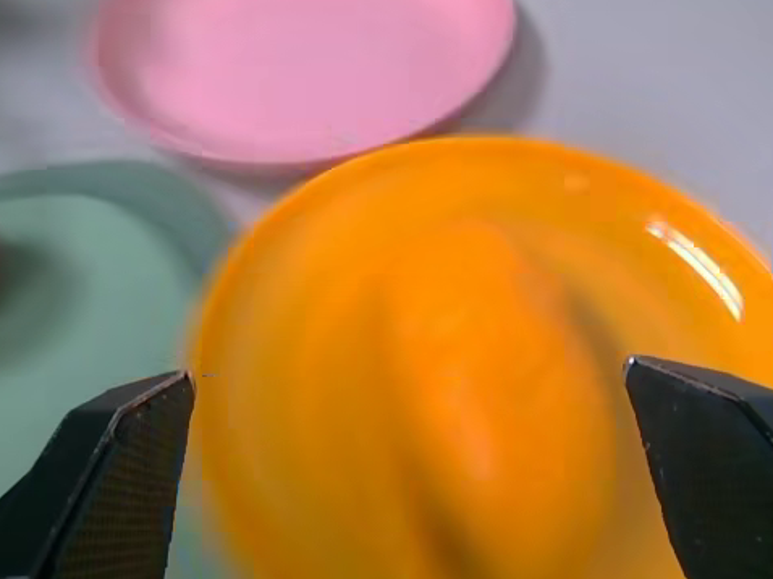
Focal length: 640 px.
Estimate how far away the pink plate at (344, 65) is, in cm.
29.5
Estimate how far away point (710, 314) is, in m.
0.22
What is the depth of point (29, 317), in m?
0.24
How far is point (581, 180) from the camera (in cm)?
24.3
